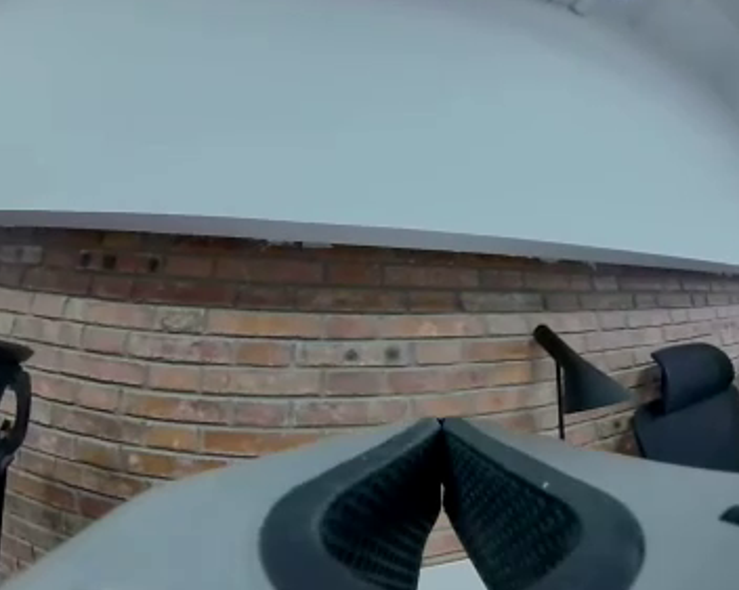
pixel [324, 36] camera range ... 72.4 centimeters
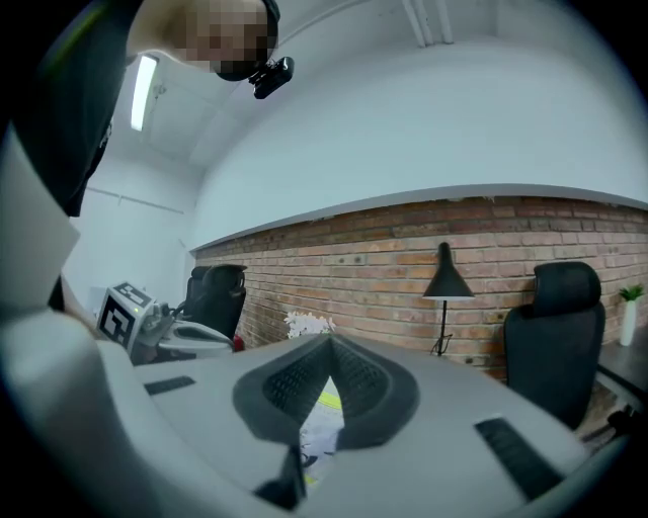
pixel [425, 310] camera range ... 53.2 centimeters
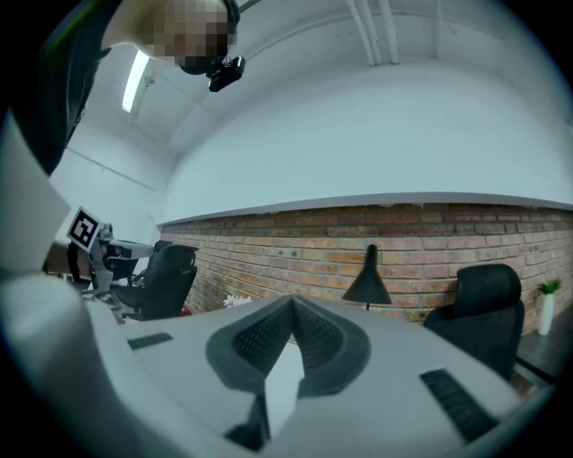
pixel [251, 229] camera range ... 89.6 centimeters
